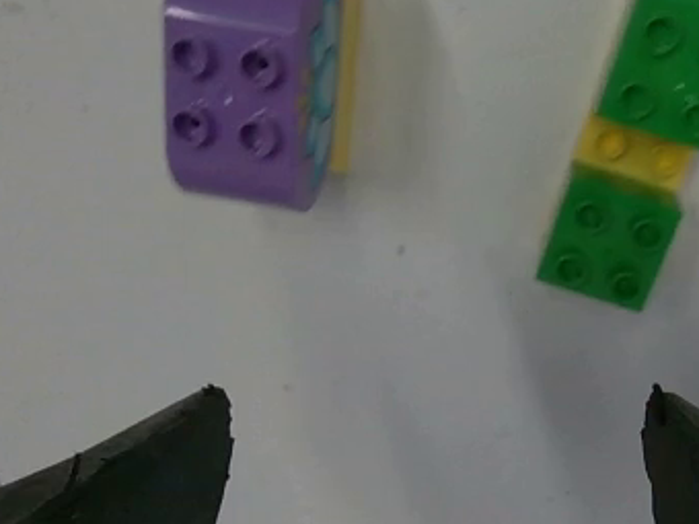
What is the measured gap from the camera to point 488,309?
10.19 inches

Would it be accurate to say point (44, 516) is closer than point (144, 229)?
Yes

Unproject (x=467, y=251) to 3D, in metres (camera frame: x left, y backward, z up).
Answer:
(-0.038, -0.253, 0.003)

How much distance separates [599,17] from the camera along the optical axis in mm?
218

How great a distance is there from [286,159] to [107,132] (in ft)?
0.319

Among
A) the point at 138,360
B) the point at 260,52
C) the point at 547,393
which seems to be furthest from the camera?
the point at 138,360

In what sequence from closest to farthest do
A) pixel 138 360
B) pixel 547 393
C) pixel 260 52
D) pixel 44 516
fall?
1. pixel 44 516
2. pixel 260 52
3. pixel 547 393
4. pixel 138 360

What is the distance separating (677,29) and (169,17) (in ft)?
0.384

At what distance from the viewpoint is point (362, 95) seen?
0.799 ft

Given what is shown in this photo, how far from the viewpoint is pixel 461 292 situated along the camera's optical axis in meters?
0.259

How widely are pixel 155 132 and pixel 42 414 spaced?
126 millimetres

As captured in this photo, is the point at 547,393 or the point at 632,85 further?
the point at 547,393

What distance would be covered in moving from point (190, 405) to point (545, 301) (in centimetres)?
14.5

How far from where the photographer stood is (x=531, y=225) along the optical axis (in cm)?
24.5

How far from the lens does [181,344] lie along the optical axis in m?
0.293

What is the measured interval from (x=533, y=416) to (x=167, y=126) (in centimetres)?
15.2

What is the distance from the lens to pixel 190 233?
27.6 cm

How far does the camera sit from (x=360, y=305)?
0.270 m

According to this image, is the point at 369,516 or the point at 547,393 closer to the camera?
the point at 547,393

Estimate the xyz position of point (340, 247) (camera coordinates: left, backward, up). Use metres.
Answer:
(0.002, -0.264, 0.004)

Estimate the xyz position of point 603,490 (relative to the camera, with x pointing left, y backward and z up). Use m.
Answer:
(-0.090, -0.273, -0.081)

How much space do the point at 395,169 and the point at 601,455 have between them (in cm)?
12.1

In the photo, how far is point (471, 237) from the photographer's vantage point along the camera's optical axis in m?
0.251
